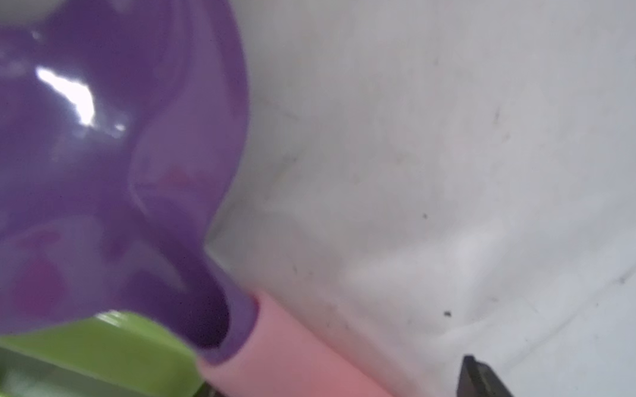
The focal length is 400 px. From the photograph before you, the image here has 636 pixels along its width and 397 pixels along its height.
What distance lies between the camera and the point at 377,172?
7.7 centimetres

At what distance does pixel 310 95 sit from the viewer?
67 mm

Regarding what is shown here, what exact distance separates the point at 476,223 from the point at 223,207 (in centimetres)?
5.4

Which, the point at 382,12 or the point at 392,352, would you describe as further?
the point at 392,352

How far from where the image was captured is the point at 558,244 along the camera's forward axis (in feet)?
0.306

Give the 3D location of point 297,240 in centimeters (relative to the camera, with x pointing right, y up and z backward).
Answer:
(-0.4, -0.8, -8.3)

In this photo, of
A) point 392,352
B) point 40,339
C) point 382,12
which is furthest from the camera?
point 392,352

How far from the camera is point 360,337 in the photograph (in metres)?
0.101

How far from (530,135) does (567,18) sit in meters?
0.022

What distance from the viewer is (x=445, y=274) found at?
0.307 feet

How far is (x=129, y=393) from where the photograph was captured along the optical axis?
0.328 ft

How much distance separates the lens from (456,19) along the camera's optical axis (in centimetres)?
6.3

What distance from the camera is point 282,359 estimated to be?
0.083m

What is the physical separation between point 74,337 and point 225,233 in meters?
0.036

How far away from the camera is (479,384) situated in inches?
3.38

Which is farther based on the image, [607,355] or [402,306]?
[607,355]

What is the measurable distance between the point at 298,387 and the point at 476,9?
0.075m

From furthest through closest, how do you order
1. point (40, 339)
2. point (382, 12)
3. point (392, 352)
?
point (392, 352)
point (40, 339)
point (382, 12)

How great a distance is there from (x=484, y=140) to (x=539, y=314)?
0.186 ft

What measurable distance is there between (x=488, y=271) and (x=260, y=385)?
0.056 meters

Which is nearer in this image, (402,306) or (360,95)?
(360,95)

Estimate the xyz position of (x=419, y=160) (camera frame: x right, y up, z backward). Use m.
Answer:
(0.020, 0.007, -0.076)

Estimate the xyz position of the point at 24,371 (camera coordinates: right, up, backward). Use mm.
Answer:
(-60, -32, -92)
